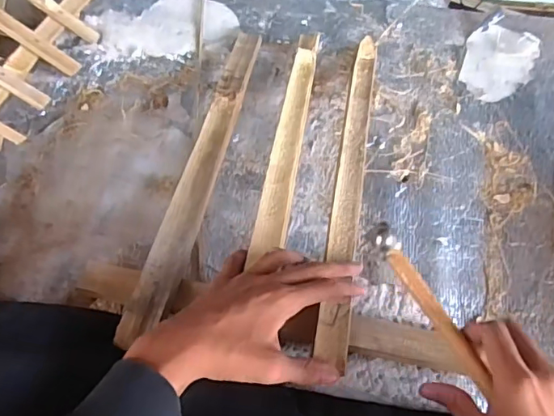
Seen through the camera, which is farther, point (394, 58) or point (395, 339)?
point (394, 58)

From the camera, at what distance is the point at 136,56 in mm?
763

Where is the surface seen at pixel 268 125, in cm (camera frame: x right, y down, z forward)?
(-1.1, -11.3, 72.3)

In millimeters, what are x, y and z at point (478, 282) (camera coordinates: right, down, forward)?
(239, 88, 622)

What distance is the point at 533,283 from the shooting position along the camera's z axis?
620mm

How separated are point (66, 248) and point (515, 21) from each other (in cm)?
75.2

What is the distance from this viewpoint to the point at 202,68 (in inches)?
30.14

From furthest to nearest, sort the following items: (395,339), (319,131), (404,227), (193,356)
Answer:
(319,131) > (404,227) > (395,339) > (193,356)

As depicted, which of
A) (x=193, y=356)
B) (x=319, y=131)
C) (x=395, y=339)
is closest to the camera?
(x=193, y=356)

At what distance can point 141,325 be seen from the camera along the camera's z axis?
0.463m

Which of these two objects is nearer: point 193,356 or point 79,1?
point 193,356

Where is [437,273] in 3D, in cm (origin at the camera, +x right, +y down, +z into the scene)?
(18.9, 7.7, 61.7)

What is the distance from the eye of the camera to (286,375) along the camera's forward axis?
41.7 cm

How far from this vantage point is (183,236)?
0.532 meters

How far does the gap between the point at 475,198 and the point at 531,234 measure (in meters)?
0.080

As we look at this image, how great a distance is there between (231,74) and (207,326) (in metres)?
0.410

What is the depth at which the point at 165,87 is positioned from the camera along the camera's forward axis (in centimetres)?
75.2

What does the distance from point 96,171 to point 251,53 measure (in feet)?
0.919

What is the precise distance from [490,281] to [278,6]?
524 millimetres

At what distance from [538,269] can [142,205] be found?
1.595 ft

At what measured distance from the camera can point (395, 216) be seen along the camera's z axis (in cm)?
65.9

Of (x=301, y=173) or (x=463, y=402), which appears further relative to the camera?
(x=301, y=173)

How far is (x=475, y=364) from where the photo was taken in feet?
1.339
